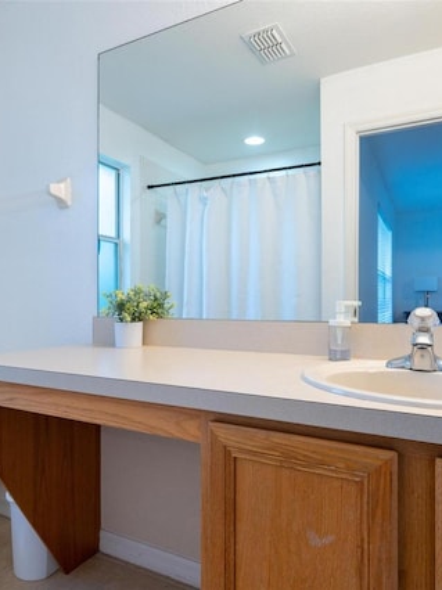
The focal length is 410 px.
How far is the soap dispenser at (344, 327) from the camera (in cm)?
118.1
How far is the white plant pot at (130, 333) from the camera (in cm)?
151.1
